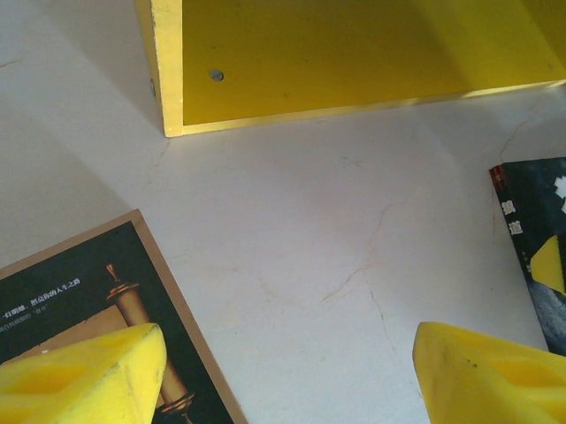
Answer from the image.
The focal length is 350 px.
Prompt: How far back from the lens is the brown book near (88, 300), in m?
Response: 0.182 m

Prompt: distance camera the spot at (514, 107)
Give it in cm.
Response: 33.4 cm

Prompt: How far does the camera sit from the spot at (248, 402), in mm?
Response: 204 mm

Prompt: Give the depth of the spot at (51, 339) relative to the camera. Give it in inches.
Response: 6.9 in

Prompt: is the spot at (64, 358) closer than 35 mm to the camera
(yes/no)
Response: no

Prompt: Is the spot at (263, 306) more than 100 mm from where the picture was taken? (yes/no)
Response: yes

